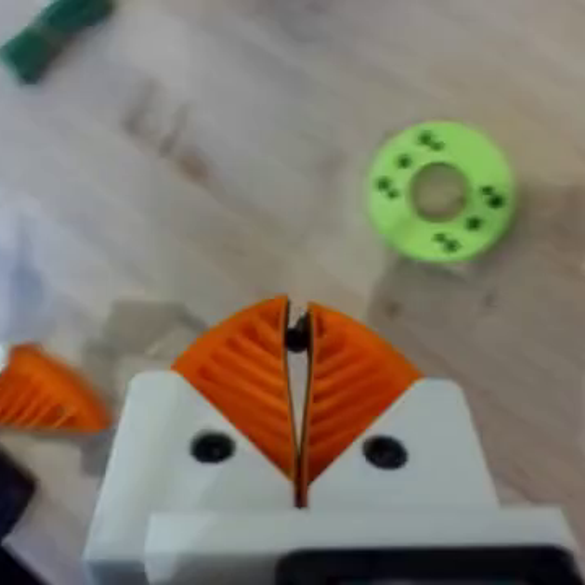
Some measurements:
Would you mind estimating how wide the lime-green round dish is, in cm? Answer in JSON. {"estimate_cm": 8.8}
